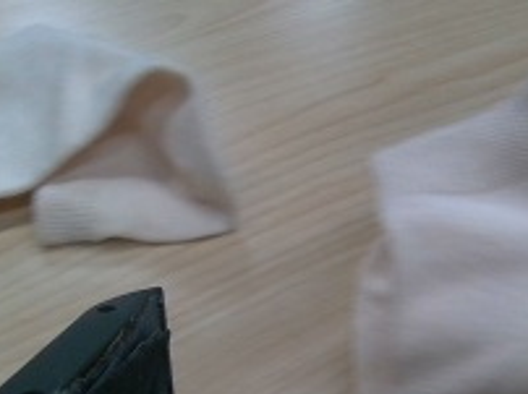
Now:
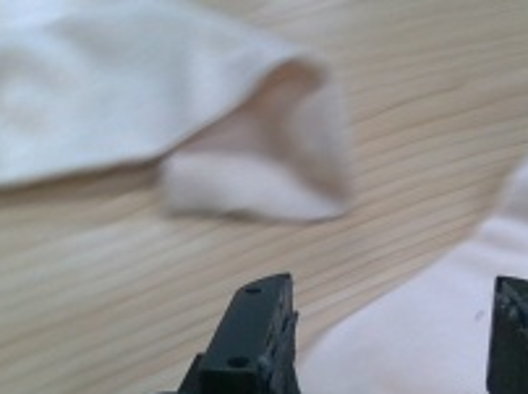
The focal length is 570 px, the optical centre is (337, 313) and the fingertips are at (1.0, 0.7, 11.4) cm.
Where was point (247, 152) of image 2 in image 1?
[127, 175]
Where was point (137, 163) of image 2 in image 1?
[10, 198]
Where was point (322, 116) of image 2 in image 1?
[194, 128]
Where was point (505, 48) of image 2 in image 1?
[437, 35]
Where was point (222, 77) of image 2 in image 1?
[92, 100]
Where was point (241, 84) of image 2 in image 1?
[105, 105]
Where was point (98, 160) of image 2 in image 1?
out of view
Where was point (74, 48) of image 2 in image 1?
out of view
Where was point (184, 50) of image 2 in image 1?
[59, 78]
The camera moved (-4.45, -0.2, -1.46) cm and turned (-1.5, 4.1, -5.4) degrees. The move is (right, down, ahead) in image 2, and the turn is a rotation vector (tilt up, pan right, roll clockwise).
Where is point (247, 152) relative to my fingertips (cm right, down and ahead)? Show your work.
In image 1: (127, 175)
Lens distortion: small
Without the rotation = (127, 175) rotated by (1.5, -4.1, 5.4) degrees = (93, 133)
Parallax in x = 93 - 247 = -154 px
Pixels from centre = 93 - 337 = -244 px
Depth = (focal length · move right - pixels from centre · move ahead) / parallax = (570 · (-4.45) - (-244) · (-1.46)) / (-154) = (-2536.5 - 356.24) / (-154) = -2892.74 / (-154) = 18.8 cm
Right of the camera = (x - centre x) · depth / focal length = (247 - 337) · 18.8 / 570 = -3.0 cm
Down from the camera = (y - centre y) · depth / focal length = (152 - 313) · 18.8 / 570 = -5.3 cm
Offset = (right, down, depth) - fingertips = (-3.0, -5.3, 18.8) - (1.0, 0.7, 11.4) = (-4.0, -6.0, 7.4) cm
Between the fingers? no
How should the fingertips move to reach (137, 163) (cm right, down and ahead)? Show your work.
In image 1: (10, 198)
Lens distortion: small
Without the rotation = (10, 198) rotated by (1.5, -4.1, 5.4) degrees = (-35, 143)
Parallax in x = -35 - 137 = -172 px
Pixels from centre = -35 - 337 = -372 px
Depth = (focal length · move right - pixels from centre · move ahead) / parallax = (570 · (-4.45) - (-372) · (-1.46)) / (-172) = (-2536.5 - 543.12) / (-172) = -3079.62 / (-172) = 17.9 cm
Right of the camera = (x - centre x) · depth / focal length = (137 - 337) · 17.9 / 570 = -6.3 cm
Down from the camera = (y - centre y) · depth / focal length = (163 - 313) · 17.9 / 570 = -4.7 cm
Offset = (right, down, depth) - fingertips = (-6.3, -4.7, 17.9) - (1.0, 0.7, 11.4) = (-7.3, -5.4, 6.5) cm
Between the fingers? no
